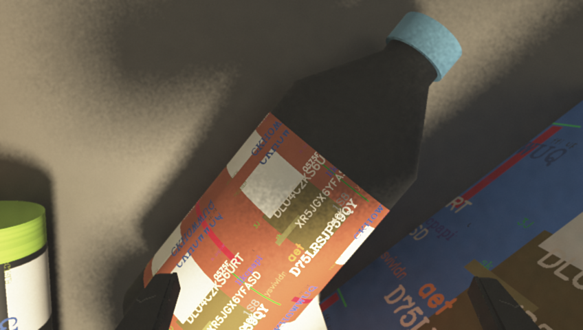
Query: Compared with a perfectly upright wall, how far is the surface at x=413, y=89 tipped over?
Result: 57 degrees
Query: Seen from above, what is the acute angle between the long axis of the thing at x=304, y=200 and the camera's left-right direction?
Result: 50 degrees
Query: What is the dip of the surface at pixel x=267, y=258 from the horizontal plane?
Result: 8 degrees
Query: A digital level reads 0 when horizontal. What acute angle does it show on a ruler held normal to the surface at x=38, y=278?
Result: 9 degrees
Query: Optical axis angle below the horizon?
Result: 77 degrees
